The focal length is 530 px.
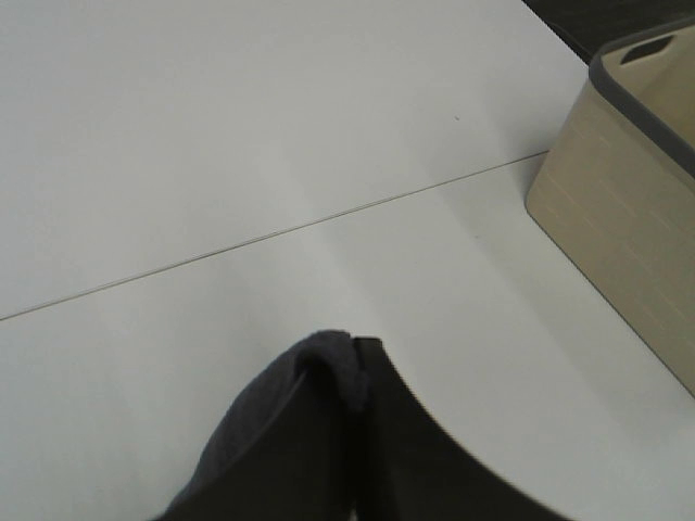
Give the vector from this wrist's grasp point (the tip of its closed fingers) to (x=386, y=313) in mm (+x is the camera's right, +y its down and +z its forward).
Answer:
(42, 48, 438)

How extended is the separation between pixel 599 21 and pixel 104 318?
2421 millimetres

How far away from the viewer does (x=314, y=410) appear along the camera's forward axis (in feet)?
0.283

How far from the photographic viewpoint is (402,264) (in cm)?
59.7

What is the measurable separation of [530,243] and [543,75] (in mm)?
329

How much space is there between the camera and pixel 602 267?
0.584 meters

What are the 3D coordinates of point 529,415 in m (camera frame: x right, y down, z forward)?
(0.175, 0.170, 0.514)

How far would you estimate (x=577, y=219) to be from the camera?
0.590 meters

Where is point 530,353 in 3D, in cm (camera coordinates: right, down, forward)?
(18.9, 11.9, 55.1)

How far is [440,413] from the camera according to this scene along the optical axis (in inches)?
19.88

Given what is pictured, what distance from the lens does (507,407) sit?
0.516 m

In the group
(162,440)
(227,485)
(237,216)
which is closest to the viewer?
(227,485)

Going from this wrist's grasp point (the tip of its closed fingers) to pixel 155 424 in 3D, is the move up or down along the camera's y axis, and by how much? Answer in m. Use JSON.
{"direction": "down", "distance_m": 0.132}

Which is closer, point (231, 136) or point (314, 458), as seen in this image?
point (314, 458)

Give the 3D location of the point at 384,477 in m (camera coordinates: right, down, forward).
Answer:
(0.005, 0.031, 0.070)

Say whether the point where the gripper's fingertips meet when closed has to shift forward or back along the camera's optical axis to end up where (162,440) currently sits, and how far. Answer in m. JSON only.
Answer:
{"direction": "forward", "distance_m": 0.344}

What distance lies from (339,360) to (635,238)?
0.512 metres

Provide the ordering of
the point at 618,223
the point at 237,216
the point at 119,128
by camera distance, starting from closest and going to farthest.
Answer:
the point at 618,223, the point at 237,216, the point at 119,128

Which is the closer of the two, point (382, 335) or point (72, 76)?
point (382, 335)

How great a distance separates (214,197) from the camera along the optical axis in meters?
0.621

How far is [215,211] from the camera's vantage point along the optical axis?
609 mm

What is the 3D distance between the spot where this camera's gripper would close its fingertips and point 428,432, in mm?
42

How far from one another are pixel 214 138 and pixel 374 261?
0.850ft

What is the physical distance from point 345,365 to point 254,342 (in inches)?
17.29

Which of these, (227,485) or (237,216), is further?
(237,216)

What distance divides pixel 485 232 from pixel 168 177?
1.243 ft

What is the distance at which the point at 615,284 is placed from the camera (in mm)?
577
